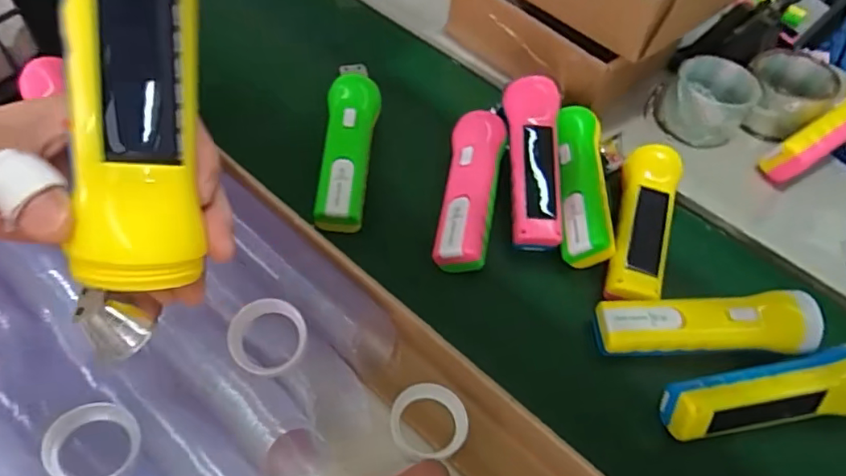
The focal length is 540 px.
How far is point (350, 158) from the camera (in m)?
0.49
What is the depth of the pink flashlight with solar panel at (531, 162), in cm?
49.6
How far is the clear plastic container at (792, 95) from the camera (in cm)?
58.4
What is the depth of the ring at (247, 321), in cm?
39.0
